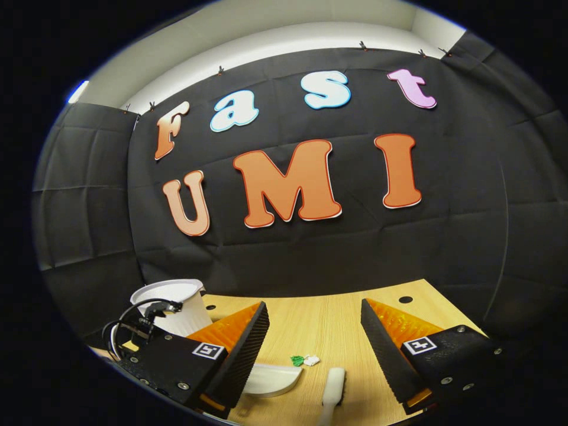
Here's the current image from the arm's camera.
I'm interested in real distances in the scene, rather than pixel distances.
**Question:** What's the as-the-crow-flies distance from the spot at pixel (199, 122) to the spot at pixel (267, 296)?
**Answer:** 0.902 meters

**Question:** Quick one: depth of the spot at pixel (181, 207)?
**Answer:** 0.743 meters

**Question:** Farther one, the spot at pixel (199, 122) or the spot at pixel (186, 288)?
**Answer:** the spot at pixel (199, 122)

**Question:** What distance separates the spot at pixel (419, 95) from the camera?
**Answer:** 0.489 meters

